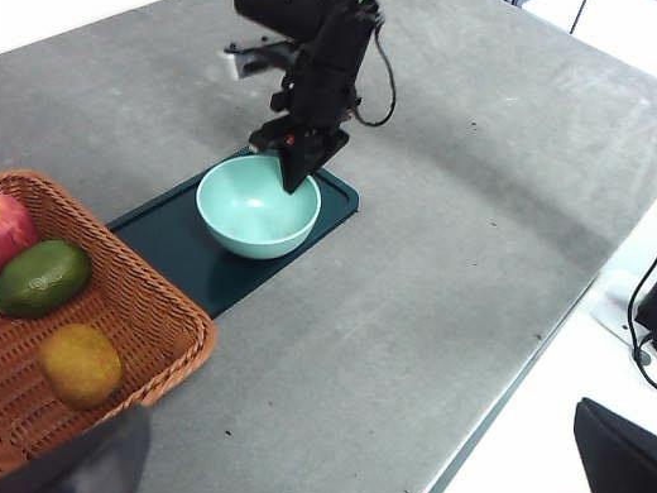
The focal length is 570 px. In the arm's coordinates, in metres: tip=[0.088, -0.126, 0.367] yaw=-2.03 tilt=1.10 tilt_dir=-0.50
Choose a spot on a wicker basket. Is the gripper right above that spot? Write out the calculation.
Wicker basket: at (8, 417)
Where the gripper would land: below the image
Gap right in the image: about -0.260 m
Gap up in the image: about 0.166 m
Image right, in the arm's axes = (cos(yaw), sin(yaw)) = (cos(-2.03), sin(-2.03)) = (-0.443, -0.896)
Image up, in the arm's axes = (-sin(yaw), cos(yaw)) = (0.896, -0.443)
Move = gap right * image right + gap up * image up = -0.260 * (-0.443, -0.896) + 0.166 * (0.896, -0.443) = (0.264, 0.159) m
Target = tip + move = (0.088, -0.126) + (0.264, 0.159) = (0.352, 0.033) m
Length of the move = sqrt(0.264^2 + 0.159^2) = 0.308 m
Lined up (within 0.02 m)? 0.308 >= 0.02, so no
